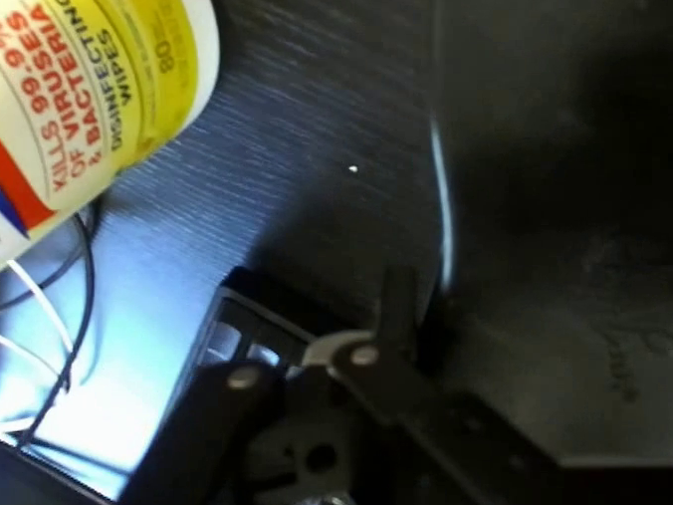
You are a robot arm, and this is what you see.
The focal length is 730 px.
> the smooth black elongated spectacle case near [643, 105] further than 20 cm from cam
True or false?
False
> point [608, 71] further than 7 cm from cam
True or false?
True
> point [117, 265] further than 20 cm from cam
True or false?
True
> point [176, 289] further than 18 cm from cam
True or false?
True
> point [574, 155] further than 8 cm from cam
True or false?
True
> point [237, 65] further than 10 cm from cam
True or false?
True
